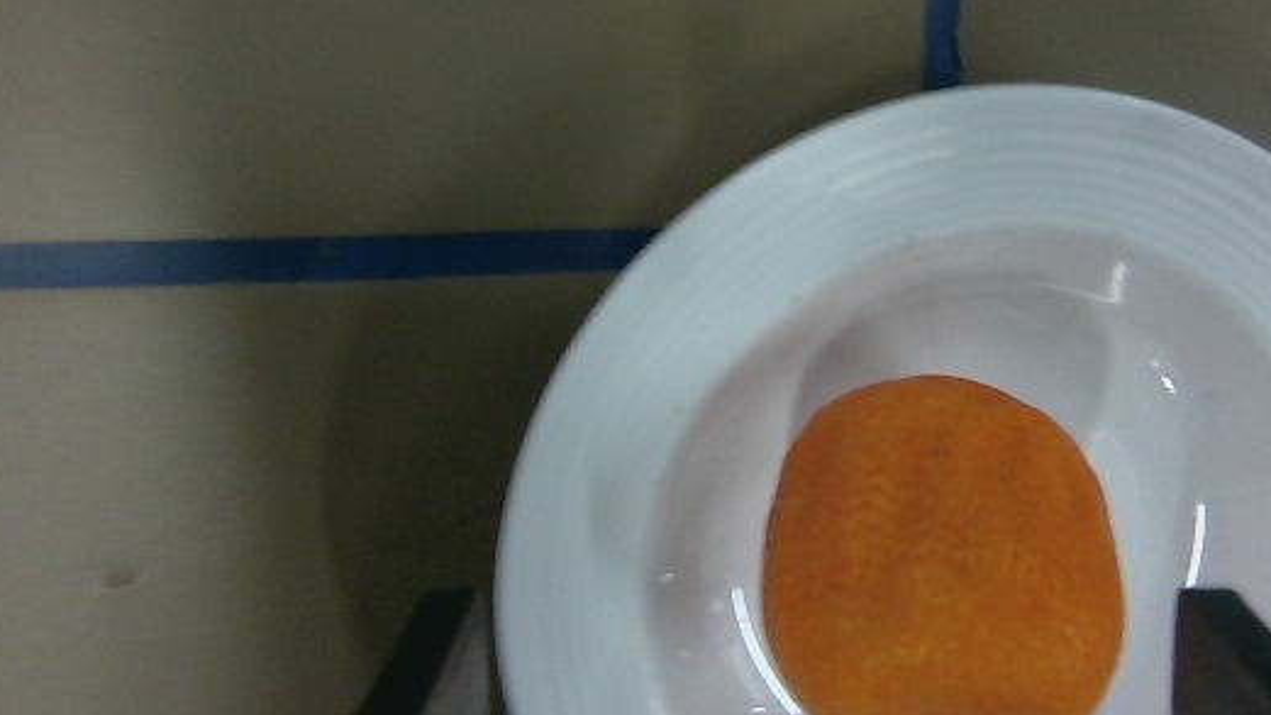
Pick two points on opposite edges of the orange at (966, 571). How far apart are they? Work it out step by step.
Physical span ~ 6.6 cm
Edge pixels: (764, 571), (1118, 571)
Apparent span = 1118 - 764 = 354 px
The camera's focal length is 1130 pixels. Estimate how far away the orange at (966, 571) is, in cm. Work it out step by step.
Distance from the camera = focal length * physical span / apparent span = 1130 * 6.6 / 354 = 21.1 cm
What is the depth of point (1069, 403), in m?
0.27
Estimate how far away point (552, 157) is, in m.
0.25
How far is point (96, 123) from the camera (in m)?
0.24
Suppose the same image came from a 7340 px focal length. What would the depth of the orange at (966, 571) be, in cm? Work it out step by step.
Distance from the camera = focal length * physical span / apparent span = 7340 * 6.6 / 354 = 136.8 cm
